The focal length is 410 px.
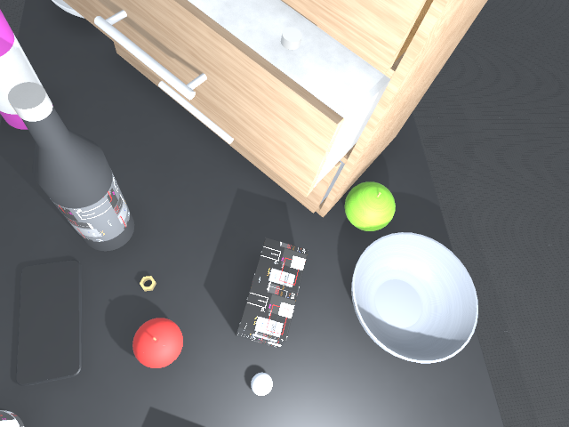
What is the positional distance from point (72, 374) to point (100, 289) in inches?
4.56

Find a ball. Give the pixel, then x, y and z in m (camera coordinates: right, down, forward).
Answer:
[261, 383], at (-0.030, 0.225, 0.542)

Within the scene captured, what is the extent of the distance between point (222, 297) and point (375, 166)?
36.1 cm

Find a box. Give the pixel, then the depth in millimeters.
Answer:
[273,294], 547 millimeters

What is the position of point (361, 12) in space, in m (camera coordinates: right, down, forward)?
(0.068, -0.177, 0.361)

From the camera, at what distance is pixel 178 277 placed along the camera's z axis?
0.612m

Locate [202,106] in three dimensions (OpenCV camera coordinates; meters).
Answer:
(-0.104, -0.136, 0.520)

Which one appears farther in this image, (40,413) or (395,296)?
(395,296)

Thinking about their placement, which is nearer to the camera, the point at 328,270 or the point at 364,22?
the point at 364,22

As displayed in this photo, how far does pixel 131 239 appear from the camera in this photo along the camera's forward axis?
0.626 m

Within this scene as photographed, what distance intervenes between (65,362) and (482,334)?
131.0 centimetres

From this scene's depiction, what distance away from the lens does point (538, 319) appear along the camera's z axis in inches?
57.19

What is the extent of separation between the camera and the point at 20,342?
1.766 feet

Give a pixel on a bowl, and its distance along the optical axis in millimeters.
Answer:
(414, 298), 651 millimeters

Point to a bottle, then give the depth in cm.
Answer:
(73, 173), 43.3 cm

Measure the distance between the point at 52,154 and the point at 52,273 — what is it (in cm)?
24.2

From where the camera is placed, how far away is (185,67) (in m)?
0.481

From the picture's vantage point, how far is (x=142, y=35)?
0.495m

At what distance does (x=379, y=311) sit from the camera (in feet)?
2.076

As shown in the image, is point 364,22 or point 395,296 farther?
point 395,296

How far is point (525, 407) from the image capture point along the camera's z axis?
131.8 centimetres
